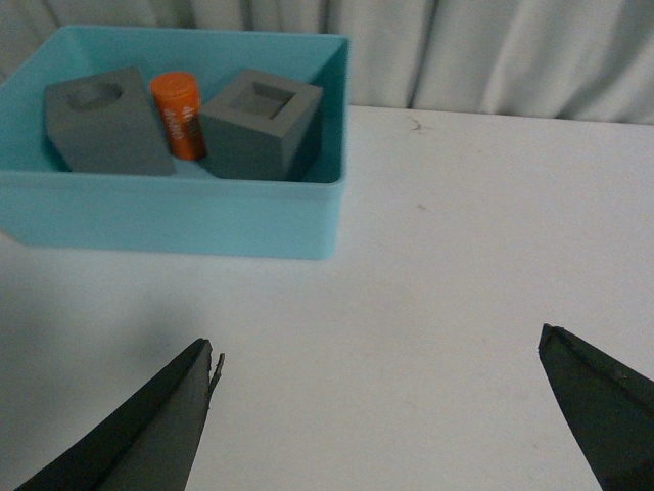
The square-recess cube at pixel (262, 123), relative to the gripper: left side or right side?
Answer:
left
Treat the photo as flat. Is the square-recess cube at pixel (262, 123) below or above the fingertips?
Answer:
above
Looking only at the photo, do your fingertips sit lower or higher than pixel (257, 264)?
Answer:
lower
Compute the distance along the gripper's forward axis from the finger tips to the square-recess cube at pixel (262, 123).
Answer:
0.295 metres
